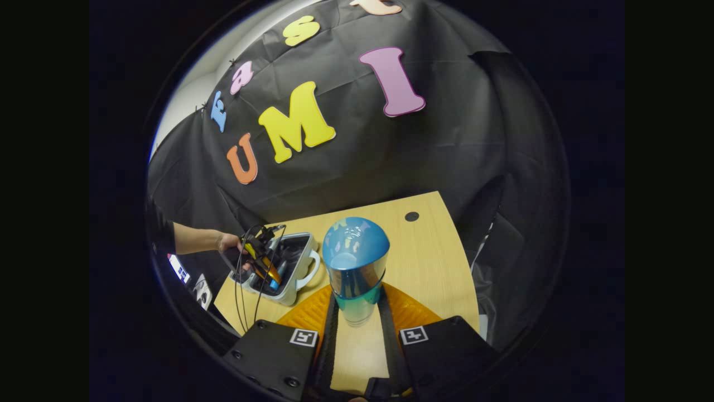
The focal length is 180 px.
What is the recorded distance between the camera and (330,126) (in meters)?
0.664

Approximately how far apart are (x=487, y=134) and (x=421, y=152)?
0.331m

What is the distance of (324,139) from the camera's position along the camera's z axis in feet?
2.317

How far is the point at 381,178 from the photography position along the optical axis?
30.92 inches

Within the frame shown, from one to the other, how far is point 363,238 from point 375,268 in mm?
18

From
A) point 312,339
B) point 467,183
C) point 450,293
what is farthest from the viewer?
point 467,183

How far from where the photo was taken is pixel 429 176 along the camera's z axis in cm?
73.8

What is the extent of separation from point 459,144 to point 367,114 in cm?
40.2

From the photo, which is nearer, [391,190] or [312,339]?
[312,339]

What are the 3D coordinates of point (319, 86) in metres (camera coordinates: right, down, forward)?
(-0.137, -0.596, 0.543)

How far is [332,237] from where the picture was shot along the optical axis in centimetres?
9.3

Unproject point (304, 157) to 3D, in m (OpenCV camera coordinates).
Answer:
(-0.225, -0.310, 0.770)

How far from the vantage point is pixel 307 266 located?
2.036 ft

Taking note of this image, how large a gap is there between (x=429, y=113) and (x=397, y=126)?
5.72 inches

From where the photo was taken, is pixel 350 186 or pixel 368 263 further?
pixel 350 186

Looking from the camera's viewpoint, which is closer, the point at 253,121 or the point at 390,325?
the point at 390,325

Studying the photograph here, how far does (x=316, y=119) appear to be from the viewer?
647mm

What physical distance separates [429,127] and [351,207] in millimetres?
567

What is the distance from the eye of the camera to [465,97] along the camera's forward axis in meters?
0.470

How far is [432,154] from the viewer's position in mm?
670

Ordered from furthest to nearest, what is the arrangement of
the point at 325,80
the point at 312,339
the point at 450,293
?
the point at 325,80, the point at 450,293, the point at 312,339

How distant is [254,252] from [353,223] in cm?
51.9

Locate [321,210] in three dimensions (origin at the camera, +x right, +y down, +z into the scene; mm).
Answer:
(-173, -47, 953)
